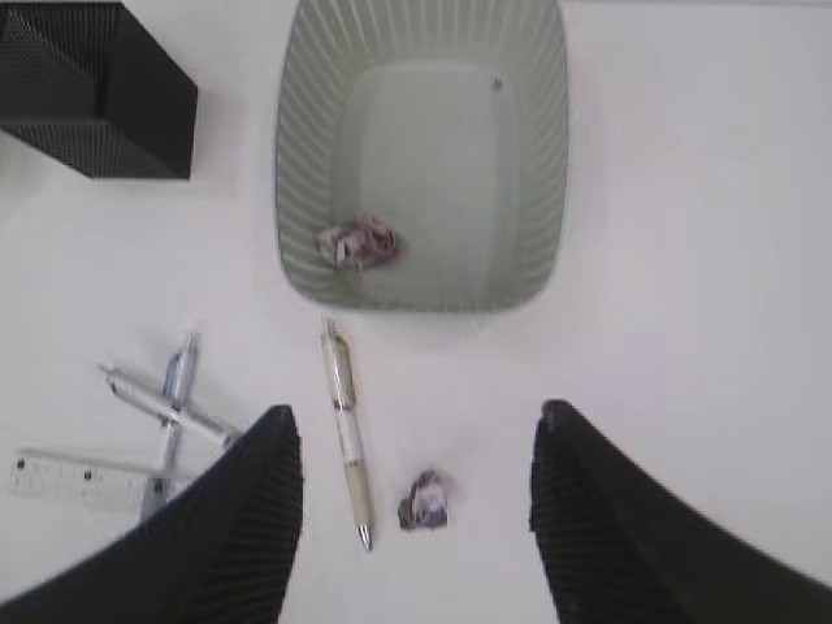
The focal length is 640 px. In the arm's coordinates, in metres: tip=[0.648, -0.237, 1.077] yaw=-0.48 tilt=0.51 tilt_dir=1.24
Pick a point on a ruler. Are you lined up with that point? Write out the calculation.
Ruler: at (111, 486)
Where the gripper would land: (441, 359)
Gap right in the image: about -0.212 m
Gap up in the image: about -0.079 m
Image right, in the arm's axes = (cos(yaw), sin(yaw)) = (cos(-0.48), sin(-0.48)) = (0.887, -0.462)
Image up, in the arm's axes = (-sin(yaw), cos(yaw)) = (0.462, 0.887)
Move = gap right * image right + gap up * image up = -0.212 * (0.887, -0.462) + (-0.079) * (0.462, 0.887) = (-0.225, 0.028) m
Target = tip + move = (0.648, -0.237) + (-0.225, 0.028) = (0.423, -0.209) m
Distance to move = sqrt((-0.225)^2 + 0.028^2) = 0.227 m
Lined up (within 0.02 m)? 0.227 >= 0.02, so no
